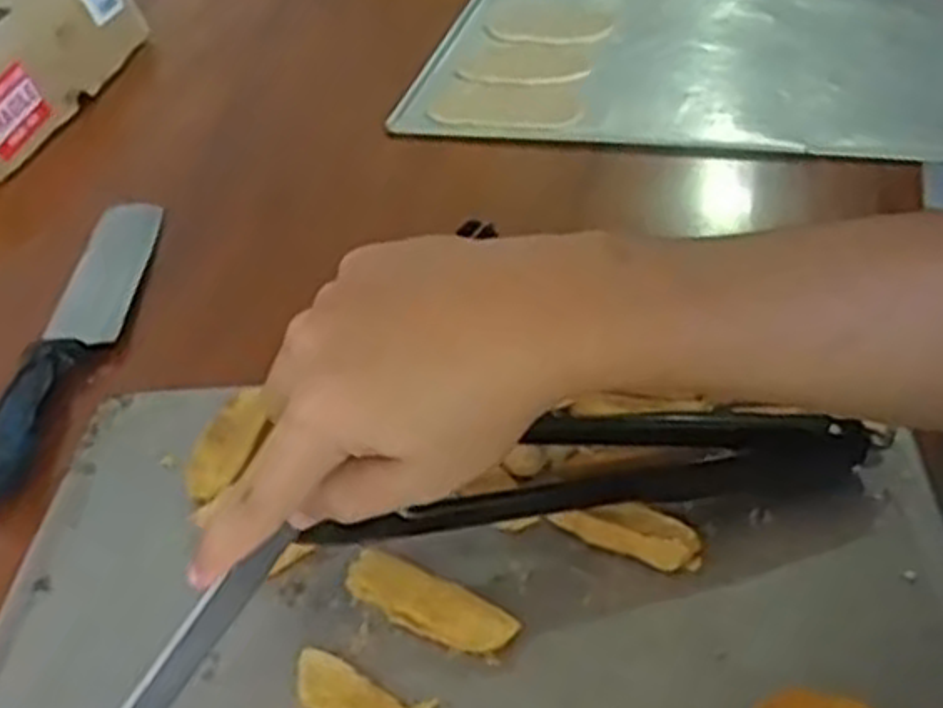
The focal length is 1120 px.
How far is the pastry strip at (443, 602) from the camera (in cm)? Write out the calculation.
Opposite edges: (348, 567), (511, 642)
True span ≈ 8.3 cm
Apparent span = sqrt((511 - 348)^2 + (642 - 567)^2) = 179 px
Depth = focal length * true span / apparent span = 1120 * 8.3 / 179 = 51.9 cm
